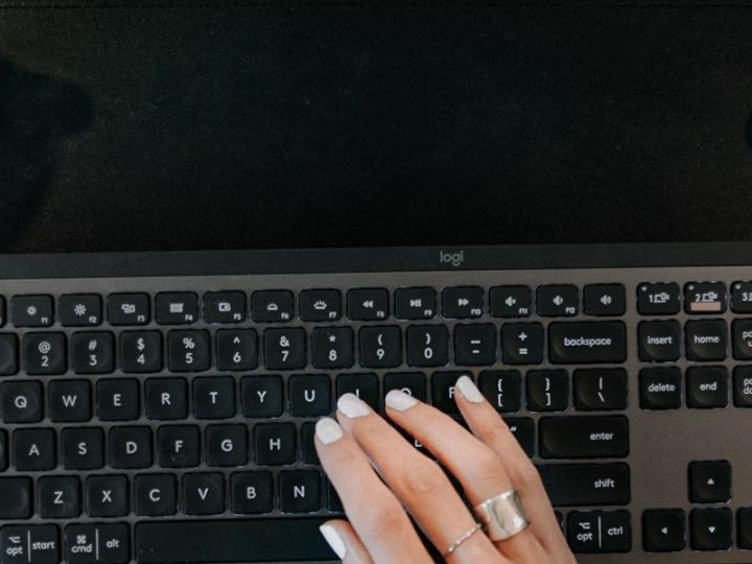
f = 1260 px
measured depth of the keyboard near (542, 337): 0.508 meters
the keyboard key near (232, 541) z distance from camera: 0.506 meters
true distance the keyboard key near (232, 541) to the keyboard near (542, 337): 0.149 meters
